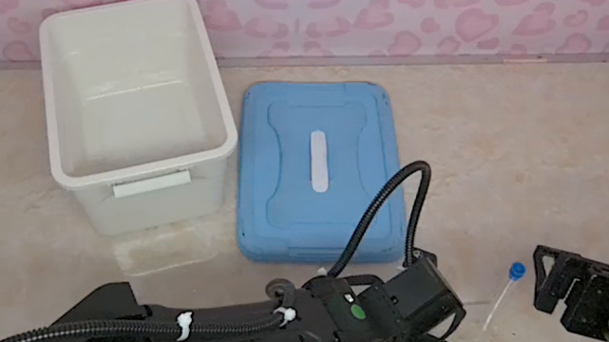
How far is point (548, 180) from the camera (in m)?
1.081
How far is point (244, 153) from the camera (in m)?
1.095
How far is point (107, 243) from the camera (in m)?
1.011
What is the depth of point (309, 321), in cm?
58.5
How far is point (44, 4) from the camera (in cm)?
116.4
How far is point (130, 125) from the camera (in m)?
1.141
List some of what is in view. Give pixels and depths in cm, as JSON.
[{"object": "white plastic storage bin", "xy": [138, 119], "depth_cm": 115.4}]
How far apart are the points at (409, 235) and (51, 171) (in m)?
0.439
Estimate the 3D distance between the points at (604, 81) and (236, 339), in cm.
94.5
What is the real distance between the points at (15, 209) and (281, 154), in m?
0.405
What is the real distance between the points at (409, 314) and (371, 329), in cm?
6.0
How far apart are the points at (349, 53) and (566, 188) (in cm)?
42.3
